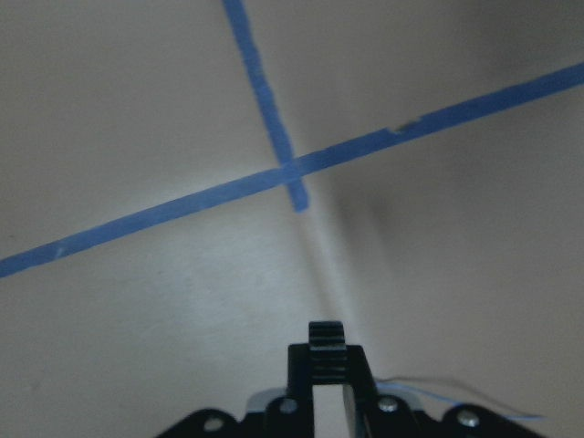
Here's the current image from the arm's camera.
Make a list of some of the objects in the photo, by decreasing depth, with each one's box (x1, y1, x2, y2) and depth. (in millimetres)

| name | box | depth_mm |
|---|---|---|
| blue tape | [223, 0, 308, 212] | 216 |
| blue tape | [0, 63, 584, 277] | 208 |

